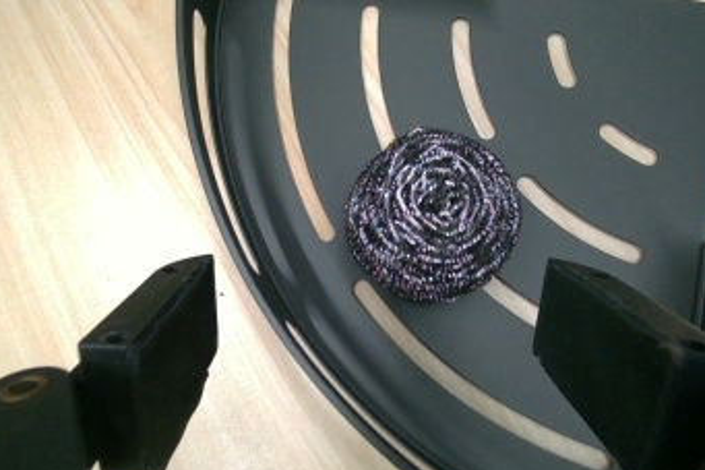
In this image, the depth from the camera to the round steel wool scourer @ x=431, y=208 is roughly 5.9 inches.
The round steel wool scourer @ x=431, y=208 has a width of 2.2 inches.
